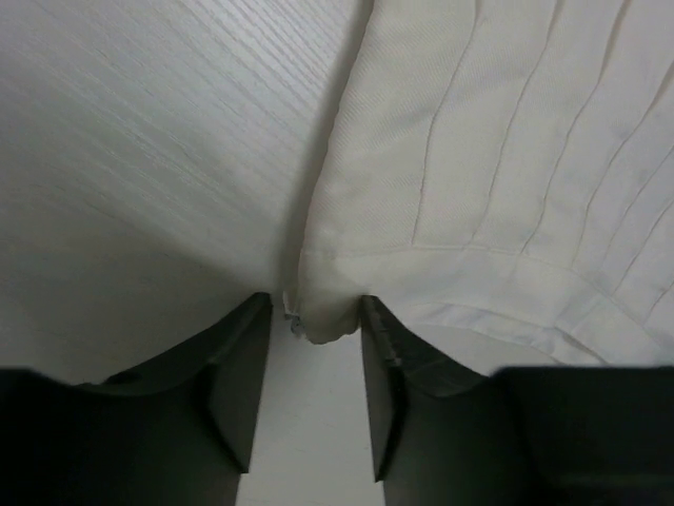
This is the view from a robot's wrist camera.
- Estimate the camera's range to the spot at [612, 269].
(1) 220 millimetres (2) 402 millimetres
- (1) 220 millimetres
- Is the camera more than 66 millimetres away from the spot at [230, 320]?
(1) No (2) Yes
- (2) Yes
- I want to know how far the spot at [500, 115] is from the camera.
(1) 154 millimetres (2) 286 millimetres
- (1) 154 millimetres
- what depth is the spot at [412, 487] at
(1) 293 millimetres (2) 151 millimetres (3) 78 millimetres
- (3) 78 millimetres
